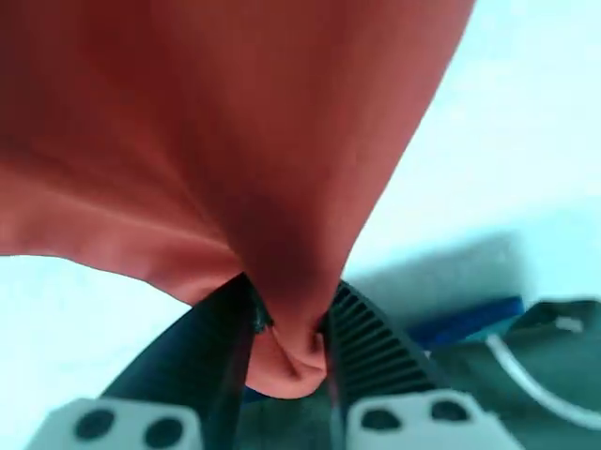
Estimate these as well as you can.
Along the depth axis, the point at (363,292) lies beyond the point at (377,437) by 4.5 inches.
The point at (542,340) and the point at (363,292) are 2.7 inches apart.
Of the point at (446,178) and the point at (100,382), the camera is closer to the point at (446,178).
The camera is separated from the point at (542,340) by 6.1 inches.
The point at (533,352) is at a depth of 6.0 inches.
